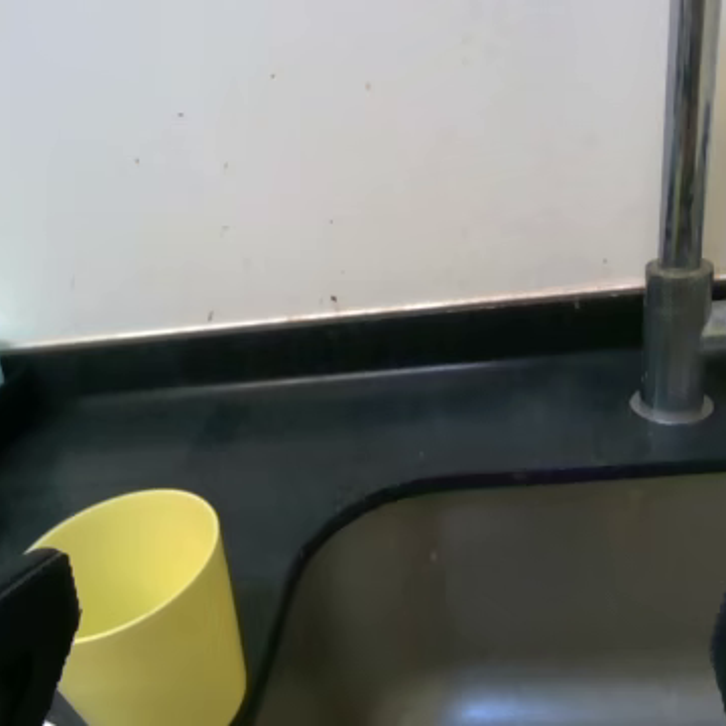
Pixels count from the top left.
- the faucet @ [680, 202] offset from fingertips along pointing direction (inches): 12
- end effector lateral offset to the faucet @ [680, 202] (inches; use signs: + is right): 5
